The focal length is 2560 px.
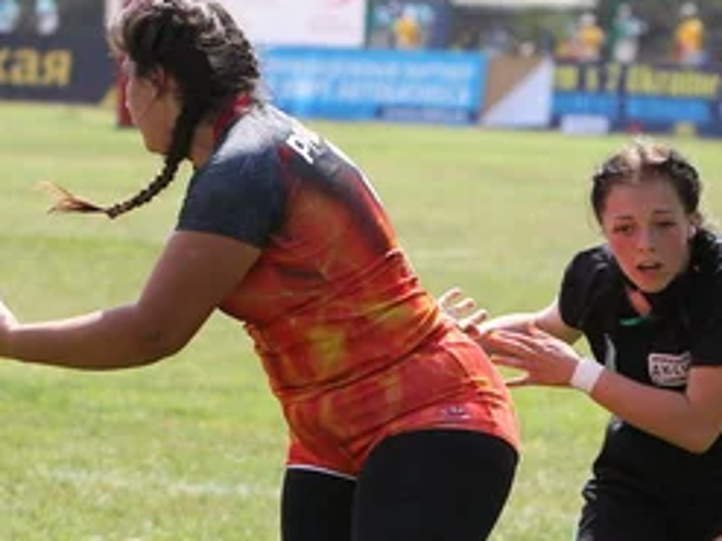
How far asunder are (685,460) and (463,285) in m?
12.8

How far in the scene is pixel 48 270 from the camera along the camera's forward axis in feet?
61.4

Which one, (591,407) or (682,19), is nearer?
(591,407)

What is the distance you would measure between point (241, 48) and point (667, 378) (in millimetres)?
1220

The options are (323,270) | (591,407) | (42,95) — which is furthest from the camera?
(42,95)

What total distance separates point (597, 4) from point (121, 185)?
28.4m

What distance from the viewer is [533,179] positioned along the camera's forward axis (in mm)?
30618

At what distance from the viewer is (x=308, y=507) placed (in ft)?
17.7

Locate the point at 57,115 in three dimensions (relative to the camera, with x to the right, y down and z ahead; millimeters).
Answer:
(-5064, -2579, 42698)

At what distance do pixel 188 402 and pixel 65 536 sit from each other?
11.9ft

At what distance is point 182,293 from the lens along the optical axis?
5.08m

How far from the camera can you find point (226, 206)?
5.06 m

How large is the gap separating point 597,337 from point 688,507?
45cm

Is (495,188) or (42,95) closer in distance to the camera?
(495,188)

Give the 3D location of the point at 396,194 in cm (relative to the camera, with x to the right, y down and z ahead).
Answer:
(37, -80, 2711)

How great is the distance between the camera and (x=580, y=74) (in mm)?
43757

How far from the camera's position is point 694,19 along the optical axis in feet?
168

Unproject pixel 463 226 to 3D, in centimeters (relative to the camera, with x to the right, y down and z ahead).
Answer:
(94, -40, 2349)

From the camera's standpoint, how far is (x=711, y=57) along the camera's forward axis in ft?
168

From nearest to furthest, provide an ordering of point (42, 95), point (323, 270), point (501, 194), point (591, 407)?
point (323, 270) < point (591, 407) < point (501, 194) < point (42, 95)

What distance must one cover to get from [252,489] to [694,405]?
18.1 feet

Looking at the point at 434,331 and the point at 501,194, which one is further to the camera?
the point at 501,194

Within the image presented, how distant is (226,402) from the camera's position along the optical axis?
1337 centimetres
